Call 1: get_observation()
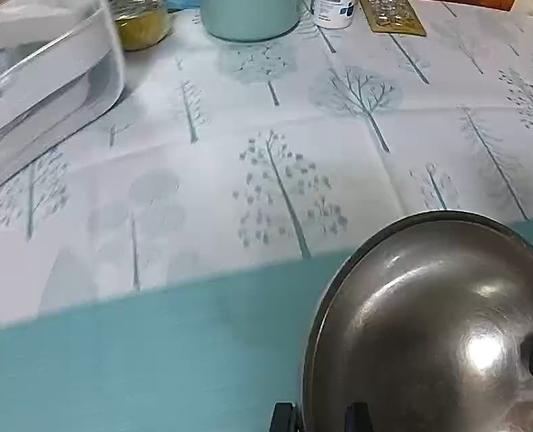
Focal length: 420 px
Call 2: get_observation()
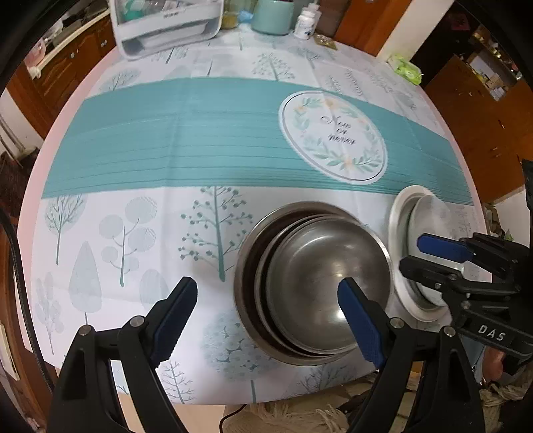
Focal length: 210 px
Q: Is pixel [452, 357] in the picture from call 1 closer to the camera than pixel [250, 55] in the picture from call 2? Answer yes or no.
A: yes
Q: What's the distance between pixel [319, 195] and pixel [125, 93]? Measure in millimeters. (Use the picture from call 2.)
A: around 383 millimeters
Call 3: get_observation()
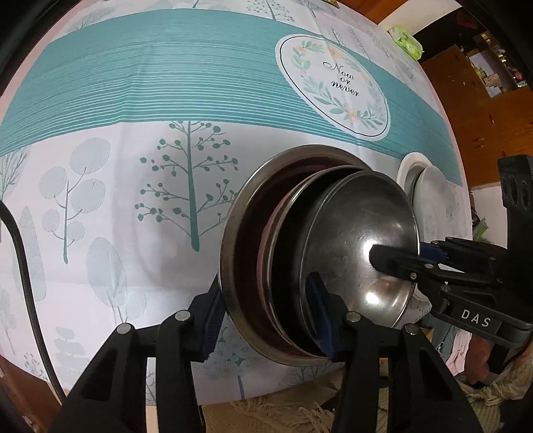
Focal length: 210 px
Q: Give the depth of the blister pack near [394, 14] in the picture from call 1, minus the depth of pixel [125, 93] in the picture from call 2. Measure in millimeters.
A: 238 millimeters
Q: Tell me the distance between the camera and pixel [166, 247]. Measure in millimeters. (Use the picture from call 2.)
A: around 201 millimeters
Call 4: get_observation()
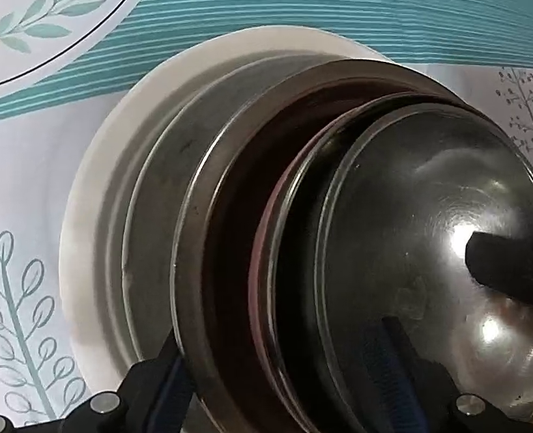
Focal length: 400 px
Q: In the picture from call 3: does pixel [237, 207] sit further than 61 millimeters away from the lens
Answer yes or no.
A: yes
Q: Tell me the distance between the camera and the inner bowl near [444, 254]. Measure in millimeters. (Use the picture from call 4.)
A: around 125 millimeters
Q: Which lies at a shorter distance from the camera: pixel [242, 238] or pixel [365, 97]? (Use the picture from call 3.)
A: pixel [242, 238]
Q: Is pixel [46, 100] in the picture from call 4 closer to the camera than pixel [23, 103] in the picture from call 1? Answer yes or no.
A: yes
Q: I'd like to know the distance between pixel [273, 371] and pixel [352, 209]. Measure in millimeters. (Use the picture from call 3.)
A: around 158 millimeters
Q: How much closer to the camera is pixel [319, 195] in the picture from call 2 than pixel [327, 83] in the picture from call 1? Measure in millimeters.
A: 159 millimeters
